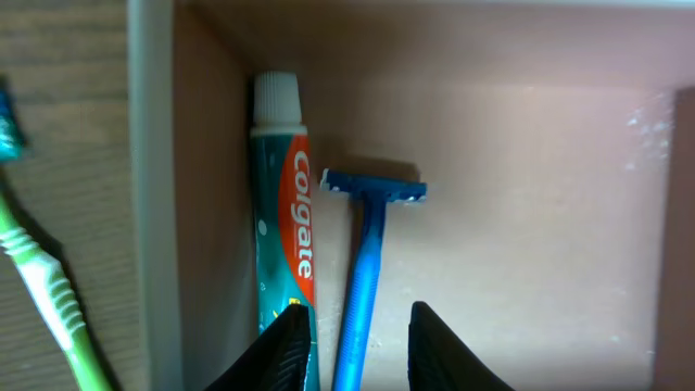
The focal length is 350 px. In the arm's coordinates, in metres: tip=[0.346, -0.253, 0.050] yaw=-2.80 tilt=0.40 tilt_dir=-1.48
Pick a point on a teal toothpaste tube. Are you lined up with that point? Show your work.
Teal toothpaste tube: pixel (280, 183)
Spot straight below the gripper: (333, 265)
Offset right in the image ≈ -0.021 m
Offset up in the image ≈ 0.037 m
Image right, in the arm's axes = (cos(yaw), sin(yaw)) = (cos(-2.80), sin(-2.80)) = (-0.942, -0.335)
Image up, in the arm's axes = (-sin(yaw), cos(yaw)) = (0.335, -0.942)
Move = offset right × image right + offset up × image up = -0.021 × (-0.942, -0.335) + 0.037 × (0.335, -0.942) = (0.032, -0.028) m
Target = tip + move = (0.346, -0.253) + (0.032, -0.028) = (0.378, -0.281) m
Distance to move = √(0.032² + (-0.028)²) = 0.043 m
Lined up (within 0.02 m)? 0.043 ≥ 0.02, so no
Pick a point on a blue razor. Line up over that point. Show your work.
Blue razor: pixel (377, 190)
Spot straight below the gripper: (333, 265)
Offset right in the image ≈ 0.016 m
Offset up in the image ≈ 0.034 m
Image right, in the arm's axes = (cos(yaw), sin(yaw)) = (cos(-2.80), sin(-2.80)) = (-0.942, -0.335)
Image up, in the arm's axes = (-sin(yaw), cos(yaw)) = (0.335, -0.942)
Move = offset right × image right + offset up × image up = 0.016 × (-0.942, -0.335) + 0.034 × (0.335, -0.942) = (-0.004, -0.037) m
Target = tip + move = (0.346, -0.253) + (-0.004, -0.037) = (0.342, -0.290) m
Distance to move = √((-0.004)² + (-0.037)²) = 0.037 m
Already lined up (within 0.02 m)? 0.037 ≥ 0.02, so no
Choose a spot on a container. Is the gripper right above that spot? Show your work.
Container: pixel (525, 97)
Spot straight below the gripper: (333, 265)
Offset right in the image ≈ 0.081 m
Offset up in the image ≈ 0.074 m
Image right, in the arm's axes = (cos(yaw), sin(yaw)) = (cos(-2.80), sin(-2.80)) = (-0.942, -0.335)
Image up, in the arm's axes = (-sin(yaw), cos(yaw)) = (0.335, -0.942)
Move = offset right × image right + offset up × image up = 0.081 × (-0.942, -0.335) + 0.074 × (0.335, -0.942) = (-0.052, -0.097) m
Target = tip + move = (0.346, -0.253) + (-0.052, -0.097) = (0.294, -0.350) m
Distance to move = √((-0.052)² + (-0.097)²) = 0.110 m
Lined up (within 0.02 m)? 0.110 ≥ 0.02, so no
